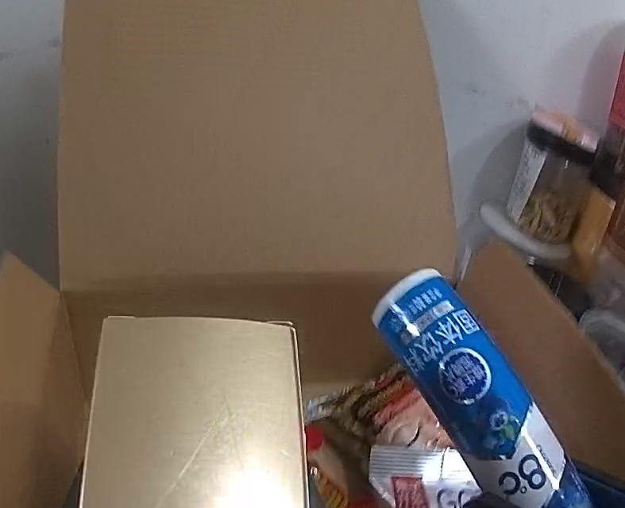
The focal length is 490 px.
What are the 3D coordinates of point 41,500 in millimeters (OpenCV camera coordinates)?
(-97, 89, 141)

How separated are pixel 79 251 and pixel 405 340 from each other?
0.16 m

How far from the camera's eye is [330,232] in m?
0.26

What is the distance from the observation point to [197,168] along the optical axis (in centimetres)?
24.4

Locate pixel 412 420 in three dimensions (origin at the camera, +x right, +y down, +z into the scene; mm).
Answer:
(54, 82, 237)

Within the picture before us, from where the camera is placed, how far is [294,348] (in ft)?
0.34

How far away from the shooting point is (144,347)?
3.69 inches

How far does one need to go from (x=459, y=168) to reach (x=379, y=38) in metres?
0.14

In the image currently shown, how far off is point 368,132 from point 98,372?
0.23 m

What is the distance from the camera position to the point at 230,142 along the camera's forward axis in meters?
0.25

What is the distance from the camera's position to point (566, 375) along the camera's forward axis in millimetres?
210

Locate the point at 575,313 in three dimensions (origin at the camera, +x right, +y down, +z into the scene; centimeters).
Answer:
(16.8, 2.8, 27.5)

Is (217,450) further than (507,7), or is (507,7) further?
(507,7)

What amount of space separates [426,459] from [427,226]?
14.5 cm

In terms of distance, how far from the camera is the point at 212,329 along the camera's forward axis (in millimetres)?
100

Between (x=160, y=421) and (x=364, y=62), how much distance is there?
257mm

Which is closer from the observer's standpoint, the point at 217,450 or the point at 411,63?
the point at 217,450

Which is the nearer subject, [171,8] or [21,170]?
[171,8]

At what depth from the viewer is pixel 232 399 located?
3.58 inches

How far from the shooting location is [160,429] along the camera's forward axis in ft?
0.27

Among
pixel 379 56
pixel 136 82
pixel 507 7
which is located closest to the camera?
pixel 136 82

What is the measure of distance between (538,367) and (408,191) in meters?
0.12

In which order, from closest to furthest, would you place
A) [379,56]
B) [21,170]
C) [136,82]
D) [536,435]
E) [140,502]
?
1. [140,502]
2. [536,435]
3. [136,82]
4. [379,56]
5. [21,170]
